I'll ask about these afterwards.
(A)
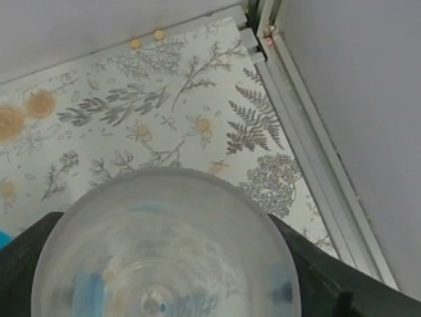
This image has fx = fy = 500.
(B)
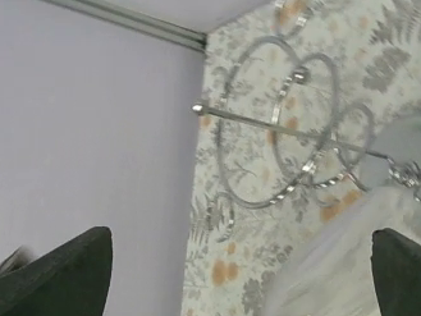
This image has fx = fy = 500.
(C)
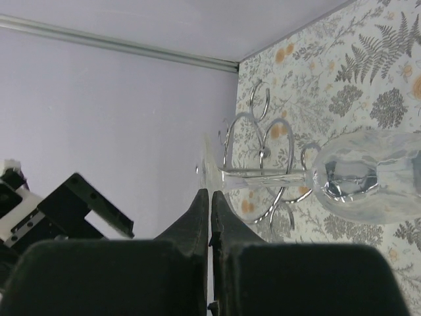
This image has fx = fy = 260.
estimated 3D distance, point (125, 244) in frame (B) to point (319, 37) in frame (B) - 53.6 cm
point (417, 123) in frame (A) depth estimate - 37.9 cm
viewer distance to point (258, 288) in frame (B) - 77.3 cm
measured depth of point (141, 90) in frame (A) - 49.0 cm
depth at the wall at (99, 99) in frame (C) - 80.9 cm
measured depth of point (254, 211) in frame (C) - 76.9 cm
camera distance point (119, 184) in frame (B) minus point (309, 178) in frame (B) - 27.1 cm
